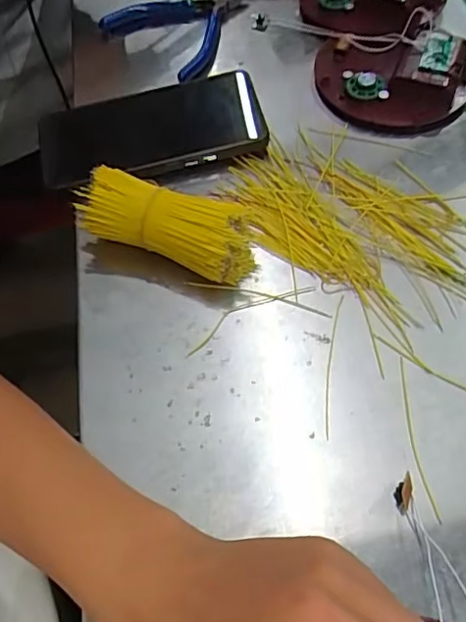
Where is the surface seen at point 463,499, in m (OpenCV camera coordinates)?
(0.122, 0.100, 0.279)

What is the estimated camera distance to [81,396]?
0.32m

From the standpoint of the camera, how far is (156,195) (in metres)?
0.35

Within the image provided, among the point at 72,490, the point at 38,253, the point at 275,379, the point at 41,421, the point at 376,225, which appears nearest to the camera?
the point at 72,490

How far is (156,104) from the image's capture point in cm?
45.2

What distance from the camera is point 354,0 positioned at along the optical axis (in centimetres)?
46.5

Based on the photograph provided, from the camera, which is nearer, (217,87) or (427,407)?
(427,407)

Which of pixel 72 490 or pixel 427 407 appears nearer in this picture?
pixel 72 490

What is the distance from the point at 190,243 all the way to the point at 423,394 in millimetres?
164

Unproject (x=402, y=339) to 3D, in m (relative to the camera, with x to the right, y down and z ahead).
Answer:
(0.102, 0.018, 0.327)

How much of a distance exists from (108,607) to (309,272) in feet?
0.74

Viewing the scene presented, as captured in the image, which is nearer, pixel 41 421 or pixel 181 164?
pixel 41 421

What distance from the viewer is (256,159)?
1.345 ft

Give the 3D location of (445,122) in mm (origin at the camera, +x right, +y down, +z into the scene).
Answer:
(158, -139, 416)

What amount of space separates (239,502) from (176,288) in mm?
150

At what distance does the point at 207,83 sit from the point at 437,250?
0.712 ft

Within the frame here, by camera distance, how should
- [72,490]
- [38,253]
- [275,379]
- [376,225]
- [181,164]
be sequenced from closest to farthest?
[72,490] → [275,379] → [376,225] → [181,164] → [38,253]

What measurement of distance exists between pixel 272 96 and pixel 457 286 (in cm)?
24.6

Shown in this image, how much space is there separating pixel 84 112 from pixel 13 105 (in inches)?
9.81

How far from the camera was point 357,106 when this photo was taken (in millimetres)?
423

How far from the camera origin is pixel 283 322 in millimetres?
340

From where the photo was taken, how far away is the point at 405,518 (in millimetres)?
281

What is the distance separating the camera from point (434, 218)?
14.51 inches
